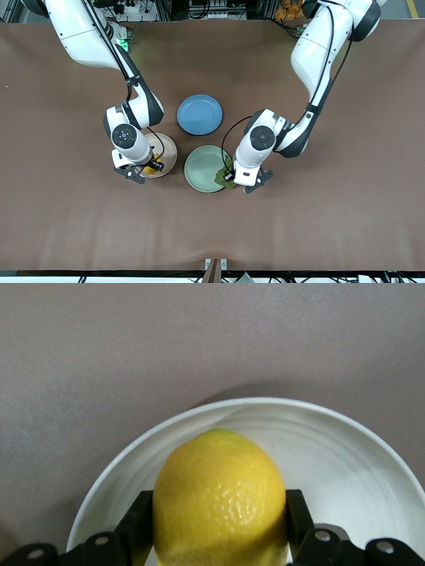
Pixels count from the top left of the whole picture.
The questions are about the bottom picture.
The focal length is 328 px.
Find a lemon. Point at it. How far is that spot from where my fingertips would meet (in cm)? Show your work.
Where the fingertips would meet: at (221, 502), depth ≈ 16.4 cm
Lemon: at (221, 503), depth ≈ 12.4 cm
Forward = object depth - fingertip depth = 12.4 - 16.4 = -4.0 cm
Right of the fingertips ≈ 0.3 cm
Down from the fingertips ≈ -1.4 cm
Distance = √(forward² + right² + down²) = √((-4.0)² + 0.3² + (-1.4)²) = 4.2 cm
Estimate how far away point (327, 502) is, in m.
0.18
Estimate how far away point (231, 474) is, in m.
0.13
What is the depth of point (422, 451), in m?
0.19
